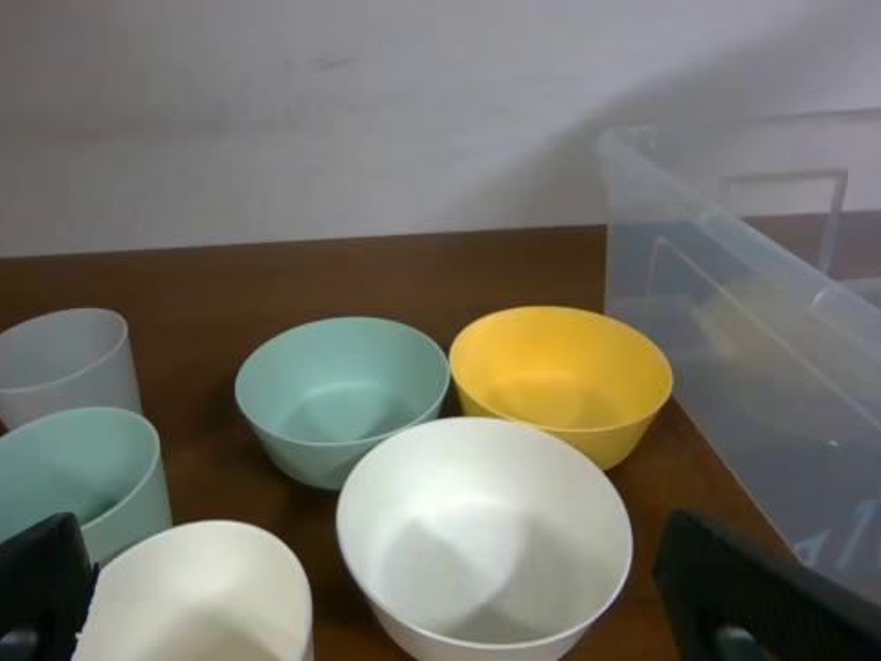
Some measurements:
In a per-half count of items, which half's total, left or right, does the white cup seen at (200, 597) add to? Left.
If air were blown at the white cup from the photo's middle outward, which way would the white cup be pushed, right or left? Left.
